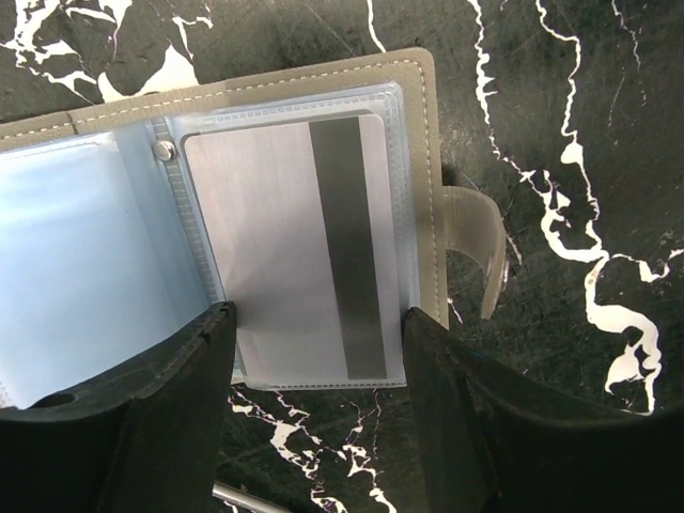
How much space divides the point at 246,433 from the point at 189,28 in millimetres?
148

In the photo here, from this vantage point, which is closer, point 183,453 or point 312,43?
point 183,453

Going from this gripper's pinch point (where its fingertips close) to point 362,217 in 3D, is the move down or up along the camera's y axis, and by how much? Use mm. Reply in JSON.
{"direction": "up", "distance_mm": 30}

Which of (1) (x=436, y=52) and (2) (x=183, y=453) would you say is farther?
(1) (x=436, y=52)

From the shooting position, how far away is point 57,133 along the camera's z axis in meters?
0.130

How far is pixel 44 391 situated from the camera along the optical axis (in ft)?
0.461

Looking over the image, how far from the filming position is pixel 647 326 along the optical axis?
180 mm

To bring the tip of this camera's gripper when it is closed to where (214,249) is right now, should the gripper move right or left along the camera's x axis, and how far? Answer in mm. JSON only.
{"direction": "left", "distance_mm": 30}

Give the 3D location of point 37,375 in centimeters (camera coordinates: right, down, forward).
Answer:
(-9.5, 3.7, 13.9)

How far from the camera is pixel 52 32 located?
12.0 centimetres

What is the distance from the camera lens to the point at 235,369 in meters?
0.160

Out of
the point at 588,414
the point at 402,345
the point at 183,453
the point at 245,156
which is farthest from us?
the point at 402,345

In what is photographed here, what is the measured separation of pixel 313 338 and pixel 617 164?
11.2cm

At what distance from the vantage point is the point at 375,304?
14.1cm

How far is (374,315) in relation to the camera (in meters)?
0.143

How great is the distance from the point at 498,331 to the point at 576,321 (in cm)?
3.0

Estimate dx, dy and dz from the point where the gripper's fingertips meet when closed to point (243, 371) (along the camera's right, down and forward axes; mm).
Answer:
(-27, 21, 11)

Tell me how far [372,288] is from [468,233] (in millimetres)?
40

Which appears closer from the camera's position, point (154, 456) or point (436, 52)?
point (154, 456)

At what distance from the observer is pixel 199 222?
13.6 centimetres

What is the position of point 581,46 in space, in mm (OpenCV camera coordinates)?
(68, -60, 134)

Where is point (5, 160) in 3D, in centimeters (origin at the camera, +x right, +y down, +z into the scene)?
(-8.9, -2.5, 11.8)

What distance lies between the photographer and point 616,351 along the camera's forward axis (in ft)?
0.603

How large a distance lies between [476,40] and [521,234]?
0.064 meters

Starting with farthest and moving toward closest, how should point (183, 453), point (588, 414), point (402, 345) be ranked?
point (402, 345) → point (183, 453) → point (588, 414)

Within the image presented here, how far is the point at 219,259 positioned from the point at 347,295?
0.040m

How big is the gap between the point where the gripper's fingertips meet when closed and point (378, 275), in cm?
2.6
